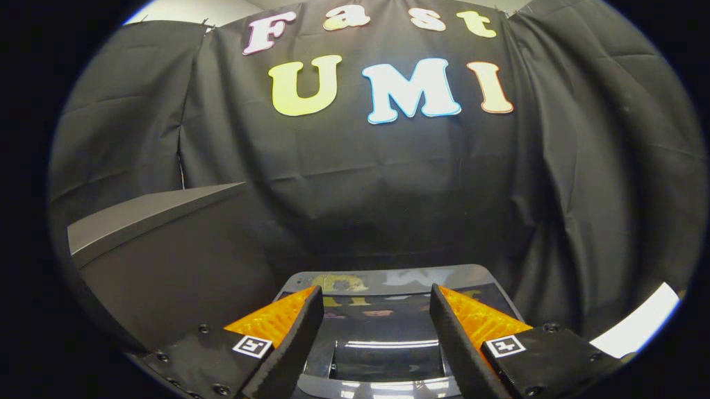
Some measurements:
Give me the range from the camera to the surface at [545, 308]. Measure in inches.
That's 24.0 inches.
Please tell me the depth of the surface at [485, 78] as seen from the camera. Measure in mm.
714 millimetres, roughly.
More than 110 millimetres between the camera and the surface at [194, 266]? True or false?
true
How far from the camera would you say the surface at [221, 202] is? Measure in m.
Depth: 0.282 metres.
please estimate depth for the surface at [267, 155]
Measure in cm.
I'd say 87.3 centimetres.
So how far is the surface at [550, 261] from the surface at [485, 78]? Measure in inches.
I get 36.7 inches.
